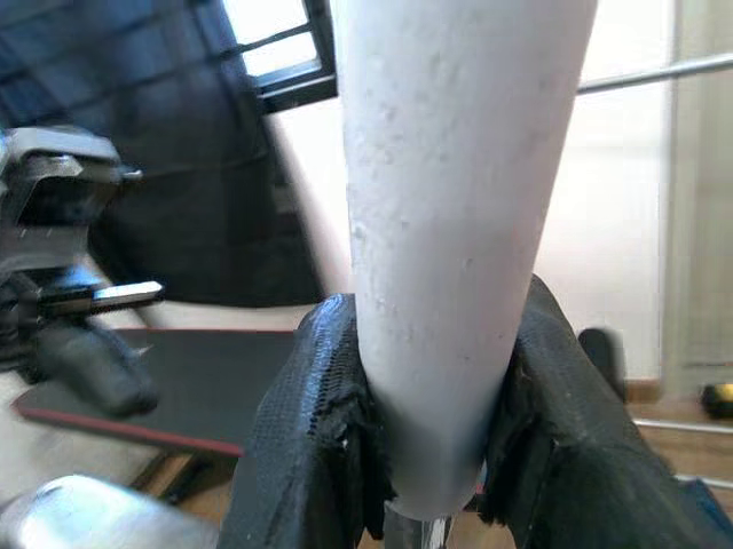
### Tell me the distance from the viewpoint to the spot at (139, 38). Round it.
Around 37 inches

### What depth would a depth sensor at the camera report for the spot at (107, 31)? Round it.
Around 37 inches

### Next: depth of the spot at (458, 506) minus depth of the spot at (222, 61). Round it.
Around -32 inches

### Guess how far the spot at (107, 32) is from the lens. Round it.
Around 37 inches

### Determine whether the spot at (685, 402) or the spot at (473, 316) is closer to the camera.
The spot at (473, 316)

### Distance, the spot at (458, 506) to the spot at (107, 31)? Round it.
Around 46 inches

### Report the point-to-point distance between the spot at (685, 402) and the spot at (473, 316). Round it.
Around 45 inches

